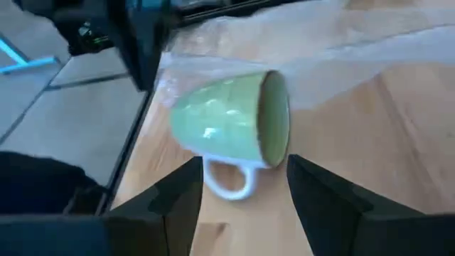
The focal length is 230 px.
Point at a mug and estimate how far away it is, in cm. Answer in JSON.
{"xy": [229, 116], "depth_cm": 18.6}
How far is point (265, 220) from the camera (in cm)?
20.4
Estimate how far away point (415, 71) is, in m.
0.258
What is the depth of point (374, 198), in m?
0.066
